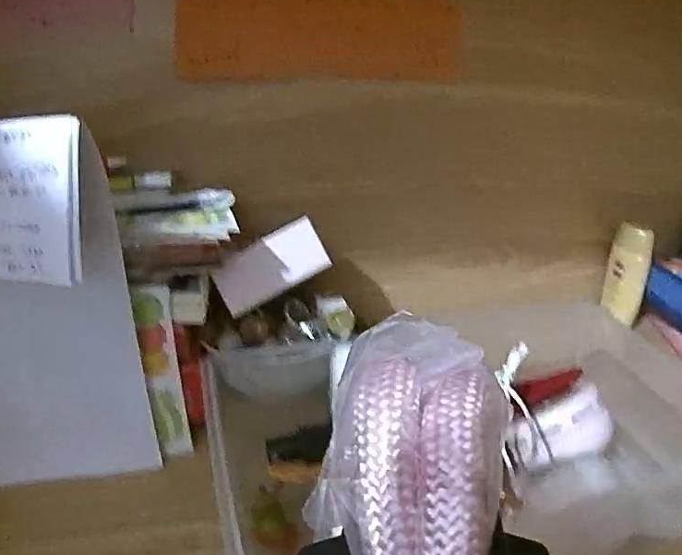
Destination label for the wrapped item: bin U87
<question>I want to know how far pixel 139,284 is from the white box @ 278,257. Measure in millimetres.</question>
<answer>Estimated: 90 mm.</answer>
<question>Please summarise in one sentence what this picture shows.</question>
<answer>The picture shows a plastic-wrapped, pink and white braided item in front of a translucent bin of assorted small objects against a wood-toned background.</answer>
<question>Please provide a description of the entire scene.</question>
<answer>A pink and white braided item in clear plastic wrapping stands in the foreground, in front of a translucent bin holding assorted small objects. To the left are a grey panel with white sheets of paper and a stack of small items, while a pale yellow bottle stands to the right. The background is a wood-toned surface with an orange rectangle near the top.</answer>
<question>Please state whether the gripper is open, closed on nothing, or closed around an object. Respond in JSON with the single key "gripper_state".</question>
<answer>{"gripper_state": "closed around an object"}</answer>
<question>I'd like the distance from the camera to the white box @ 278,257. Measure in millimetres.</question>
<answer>The camera is 351 mm from the white box @ 278,257.</answer>
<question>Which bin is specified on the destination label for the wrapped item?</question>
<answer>Bin U87</answer>
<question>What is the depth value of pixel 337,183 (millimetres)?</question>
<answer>414 mm, roughly.</answer>
